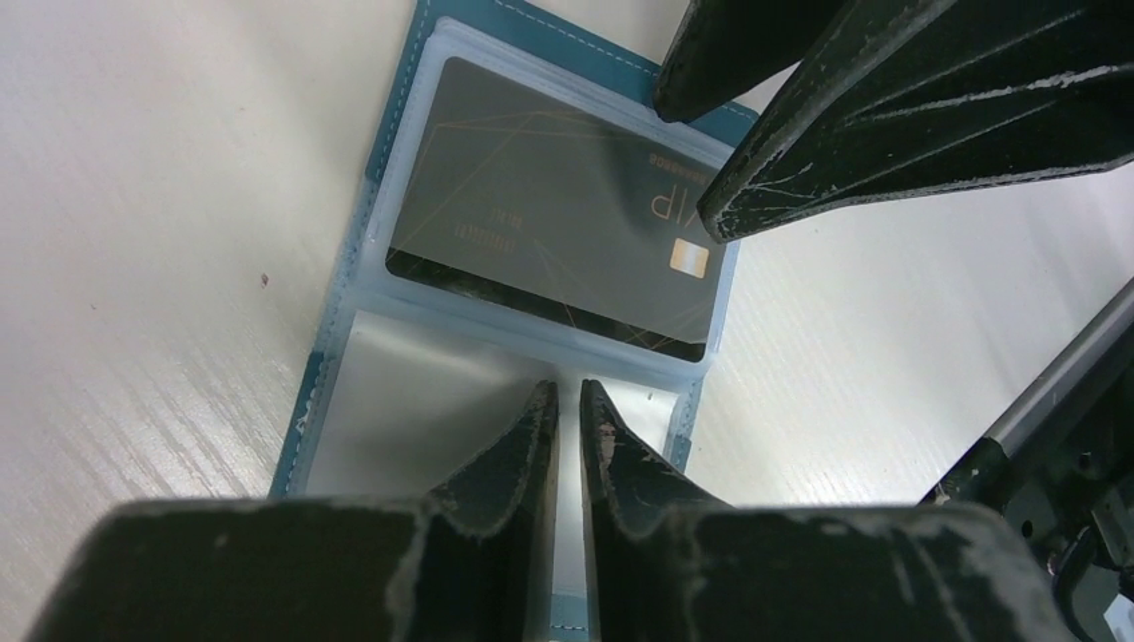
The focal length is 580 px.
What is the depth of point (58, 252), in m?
0.120
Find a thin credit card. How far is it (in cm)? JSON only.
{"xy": [548, 228], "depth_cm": 14.4}
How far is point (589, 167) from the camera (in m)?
0.148
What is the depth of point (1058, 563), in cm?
21.2
